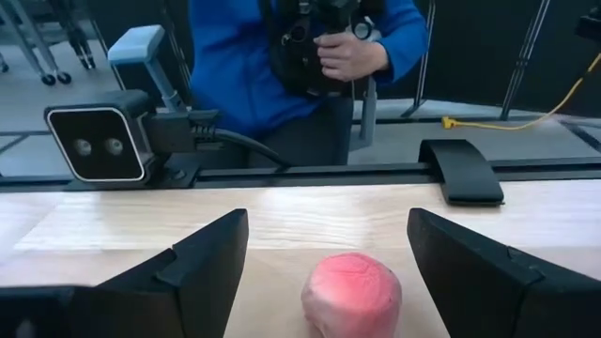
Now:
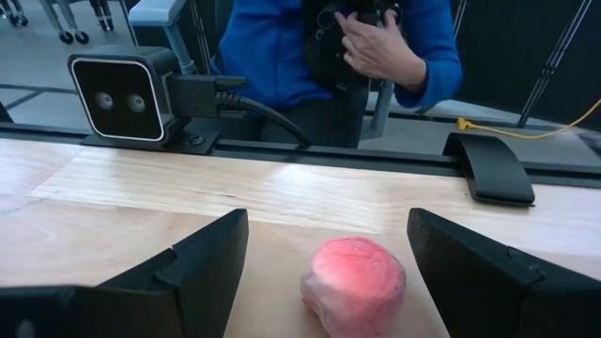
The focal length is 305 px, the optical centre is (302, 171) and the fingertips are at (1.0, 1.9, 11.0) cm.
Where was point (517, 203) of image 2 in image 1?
[488, 202]
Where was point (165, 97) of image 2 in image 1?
[142, 137]
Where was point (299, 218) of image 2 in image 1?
[281, 241]
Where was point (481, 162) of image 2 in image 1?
[451, 166]
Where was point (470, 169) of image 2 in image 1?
[442, 174]
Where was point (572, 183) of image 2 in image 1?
[539, 177]
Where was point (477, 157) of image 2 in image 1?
[447, 161]
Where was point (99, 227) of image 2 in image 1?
[86, 273]
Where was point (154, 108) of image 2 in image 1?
[132, 149]
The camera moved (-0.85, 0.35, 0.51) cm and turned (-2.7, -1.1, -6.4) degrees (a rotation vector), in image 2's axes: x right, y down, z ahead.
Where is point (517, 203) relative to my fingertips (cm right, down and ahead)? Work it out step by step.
In image 1: (488, 202)
Lens distortion: small
With the camera's turn undone = (488, 202) rotated by (2.7, 1.1, 6.4) degrees = (491, 209)
Disparity in x = 491 - 517 = -26 px
Pixels from centre = 491 - 302 = 189 px
Depth = (focal length * move right - pixels from centre * move ahead) / disparity = (305 * (-0.85) - 189 * 0.51) / (-26) = (-259.25 - 96.39) / (-26) = -355.64 / (-26) = 13.7 cm
Right of the camera = (x - centre x) * depth / focal length = (517 - 302) * 13.7 / 305 = 9.7 cm
Down from the camera = (y - centre y) * depth / focal length = (203 - 171) * 13.7 / 305 = 1.4 cm
From the fingertips = (right, down, depth) - fingertips = (9.7, 1.4, 13.7) - (1.0, 1.9, 11.0) = (8.7, -0.5, 2.7) cm
Would closing now pinch that exact spot? no
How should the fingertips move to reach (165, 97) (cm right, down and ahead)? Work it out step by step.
In image 1: (142, 137)
Lens distortion: small
With the camera's turn undone = (142, 137) rotated by (2.7, 1.1, 6.4) degrees = (154, 105)
Disparity in x = 154 - 165 = -11 px
Pixels from centre = 154 - 302 = -148 px
Depth = (focal length * move right - pixels from centre * move ahead) / disparity = (305 * (-0.85) - (-148) * 0.51) / (-11) = (-259.25 - (-75.48)) / (-11) = -183.77 / (-11) = 16.7 cm
Right of the camera = (x - centre x) * depth / focal length = (165 - 302) * 16.7 / 305 = -7.5 cm
Down from the camera = (y - centre y) * depth / focal length = (97 - 171) * 16.7 / 305 = -4.1 cm
From the fingertips = (right, down, depth) - fingertips = (-7.5, -4.1, 16.7) - (1.0, 1.9, 11.0) = (-8.5, -6.0, 5.7) cm
Would closing now pinch that exact spot? no
